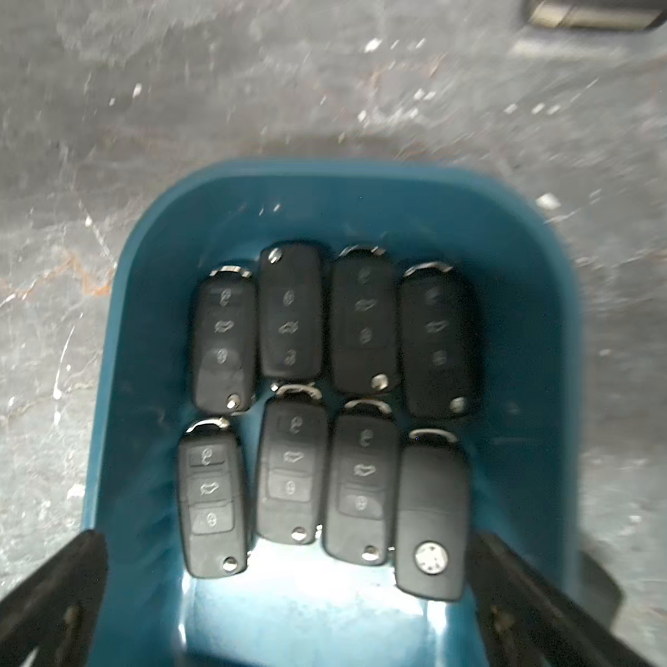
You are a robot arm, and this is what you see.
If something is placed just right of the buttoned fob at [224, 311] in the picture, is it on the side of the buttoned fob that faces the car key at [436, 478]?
yes

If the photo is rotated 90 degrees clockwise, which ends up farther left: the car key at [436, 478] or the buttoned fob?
the car key

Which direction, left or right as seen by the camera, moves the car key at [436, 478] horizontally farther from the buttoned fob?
right

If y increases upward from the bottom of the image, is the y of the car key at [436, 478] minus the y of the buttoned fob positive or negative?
negative

